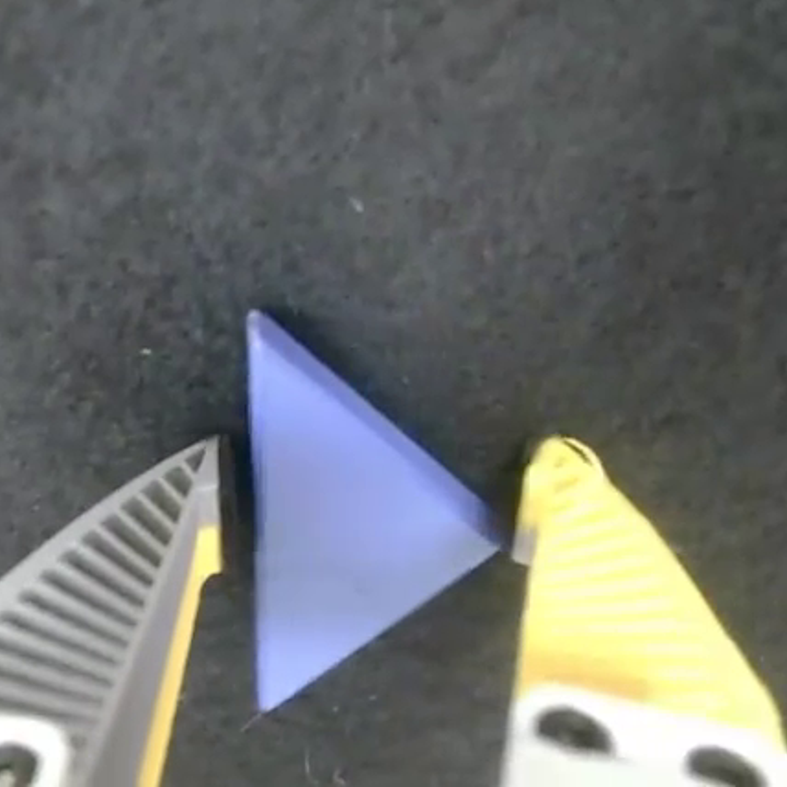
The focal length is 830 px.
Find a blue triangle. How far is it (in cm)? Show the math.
Position in the image: (370, 528)
Endpoints: (257, 511), (482, 504)
Size in pixels = sqrt((482 - 257)^2 + (511 - 504)^2) = 225 px
Physical size ≈ 3.1 cm
Depth = focal length * physical size / size in pixels = 830 * 3.1 / 225 = 11.4 cm
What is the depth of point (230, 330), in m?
0.105
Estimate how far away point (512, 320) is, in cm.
10.5
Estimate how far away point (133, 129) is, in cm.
9.3
